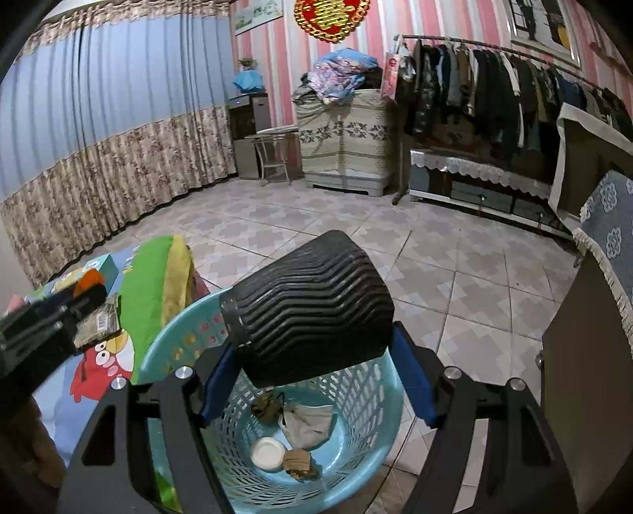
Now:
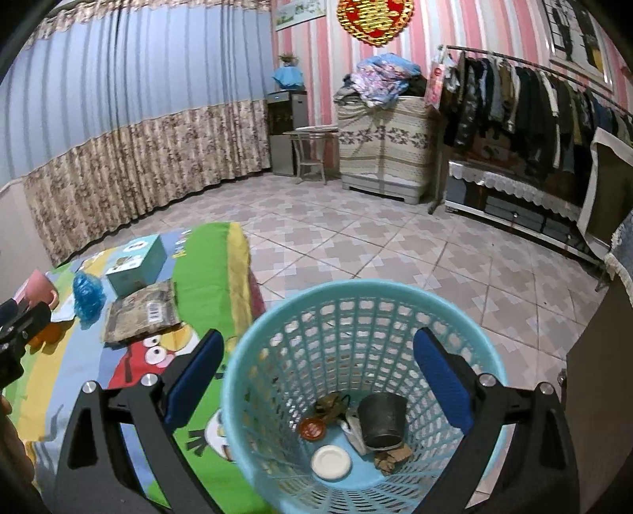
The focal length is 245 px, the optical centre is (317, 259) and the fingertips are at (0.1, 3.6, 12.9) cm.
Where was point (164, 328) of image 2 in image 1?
[109, 334]
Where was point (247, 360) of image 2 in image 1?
[160, 359]
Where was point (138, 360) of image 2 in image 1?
[90, 363]
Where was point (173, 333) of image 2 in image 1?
[115, 338]
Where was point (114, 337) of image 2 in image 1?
[74, 345]
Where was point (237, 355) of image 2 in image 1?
[149, 355]
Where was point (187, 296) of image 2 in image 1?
[128, 307]
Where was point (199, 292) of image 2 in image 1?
[137, 302]
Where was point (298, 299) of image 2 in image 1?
[207, 301]
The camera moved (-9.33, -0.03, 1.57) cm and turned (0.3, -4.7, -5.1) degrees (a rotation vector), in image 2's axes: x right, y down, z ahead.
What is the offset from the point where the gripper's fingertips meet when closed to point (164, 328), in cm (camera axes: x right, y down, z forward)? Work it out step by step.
Match in image 1: (109, 334)
Lens distortion: too large to triangulate
Estimated depth ≈ 23.2 cm
Right of the camera ≈ -17.5 cm
Down from the camera ≈ 7.9 cm
Offset = (right, down, depth) − fingertips = (-17.5, 7.9, 23.2) − (0.1, 3.6, 12.9) = (-17.6, 4.3, 10.3) cm
Between the fingers? no
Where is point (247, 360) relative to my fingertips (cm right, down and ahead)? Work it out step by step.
Match in image 1: (160, 359)
Lens distortion: too large to triangulate
Estimated depth ≈ 19.7 cm
Right of the camera ≈ -6.2 cm
Down from the camera ≈ 8.9 cm
Offset = (right, down, depth) − fingertips = (-6.2, 8.9, 19.7) − (0.1, 3.6, 12.9) = (-6.3, 5.3, 6.8) cm
Between the fingers? no
